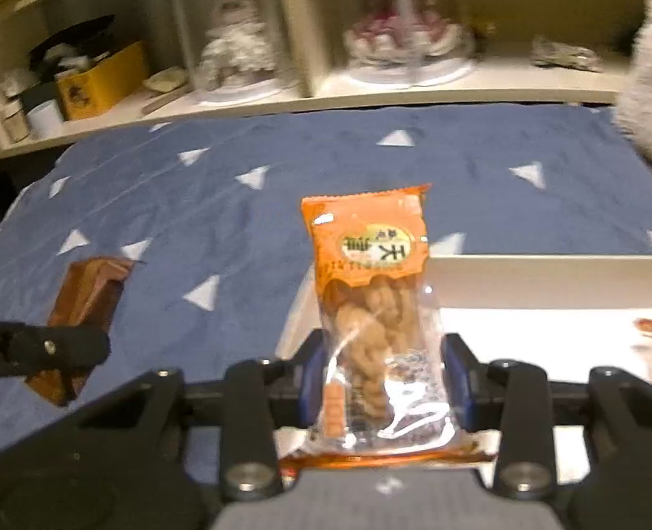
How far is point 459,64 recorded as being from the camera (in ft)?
1.964

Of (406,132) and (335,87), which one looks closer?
(406,132)

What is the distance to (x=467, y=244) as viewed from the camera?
387mm

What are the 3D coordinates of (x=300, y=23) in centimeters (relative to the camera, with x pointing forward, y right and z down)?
(55.2, -4.1, -31.4)

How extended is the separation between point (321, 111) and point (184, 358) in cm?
37.1

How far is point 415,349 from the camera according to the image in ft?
0.427

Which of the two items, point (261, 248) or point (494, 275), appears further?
point (261, 248)

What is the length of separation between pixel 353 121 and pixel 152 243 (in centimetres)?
28.2

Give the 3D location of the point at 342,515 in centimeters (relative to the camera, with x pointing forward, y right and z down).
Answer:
(5.3, 0.1, 3.2)

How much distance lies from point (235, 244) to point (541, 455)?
0.402 m

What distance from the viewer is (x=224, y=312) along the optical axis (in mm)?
390

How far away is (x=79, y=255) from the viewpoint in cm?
47.0

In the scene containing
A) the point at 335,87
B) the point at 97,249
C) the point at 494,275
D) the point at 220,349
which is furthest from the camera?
the point at 335,87

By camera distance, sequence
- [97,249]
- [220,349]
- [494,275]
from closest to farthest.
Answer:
[494,275] < [220,349] < [97,249]

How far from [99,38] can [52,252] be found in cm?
54.5

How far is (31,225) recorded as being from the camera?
0.531 meters

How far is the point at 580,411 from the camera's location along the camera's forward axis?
0.080 m

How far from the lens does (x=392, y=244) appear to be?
0.151 metres

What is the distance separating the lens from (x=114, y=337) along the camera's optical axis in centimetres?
39.0

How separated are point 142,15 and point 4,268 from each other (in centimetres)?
66.6

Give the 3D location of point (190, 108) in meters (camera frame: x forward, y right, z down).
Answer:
(0.682, -0.219, -0.241)

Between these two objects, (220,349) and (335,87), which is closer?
(220,349)

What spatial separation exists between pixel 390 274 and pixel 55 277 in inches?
17.45
